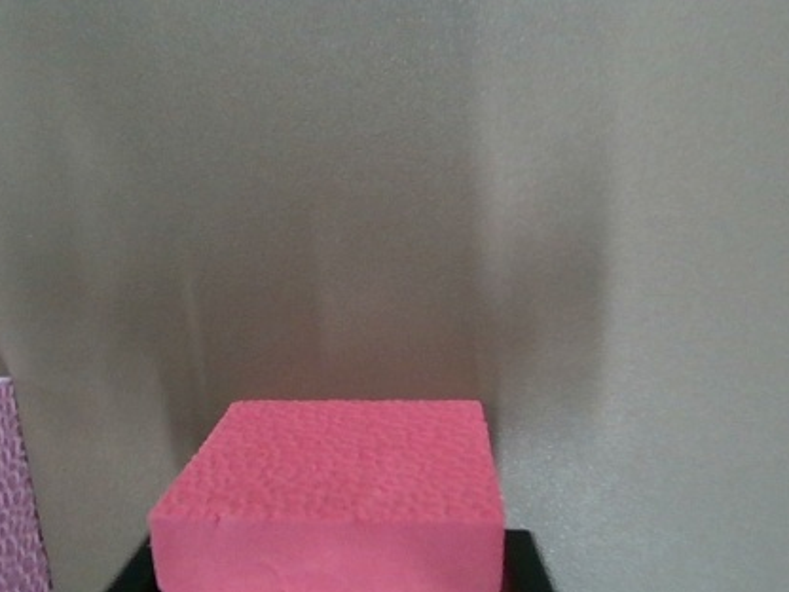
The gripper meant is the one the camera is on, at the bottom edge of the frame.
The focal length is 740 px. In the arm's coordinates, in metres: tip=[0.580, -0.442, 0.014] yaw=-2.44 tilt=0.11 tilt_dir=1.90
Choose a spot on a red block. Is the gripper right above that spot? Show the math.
Red block: pixel (329, 577)
Where the gripper would land: (341, 587)
Error right in the image ≈ 0.004 m
Error up in the image ≈ 0.026 m
Image right, in the arm's axes = (cos(yaw), sin(yaw)) = (cos(-2.44), sin(-2.44)) = (-0.764, -0.645)
Image up, in the arm's axes = (-sin(yaw), cos(yaw)) = (0.645, -0.764)
Move = error right × image right + error up × image up = 0.004 × (-0.764, -0.645) + 0.026 × (0.645, -0.764) = (0.014, -0.022) m
Goal = tip + move = (0.580, -0.442) + (0.014, -0.022) = (0.594, -0.464) m
Distance to move = √(0.014² + (-0.022)²) = 0.026 m
Lined up (within 0.02 m)? 0.026 ≥ 0.02, so no
